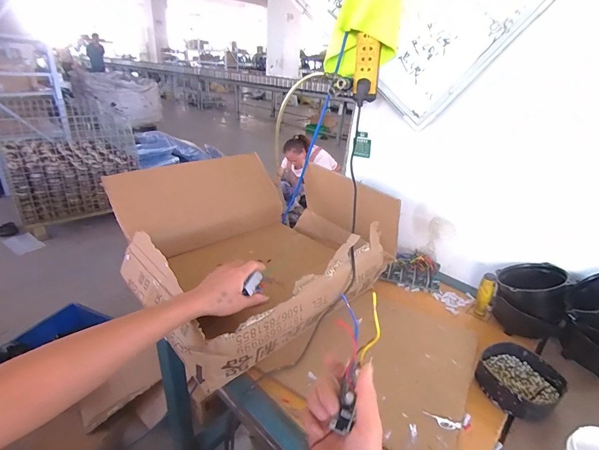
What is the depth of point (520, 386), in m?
0.555
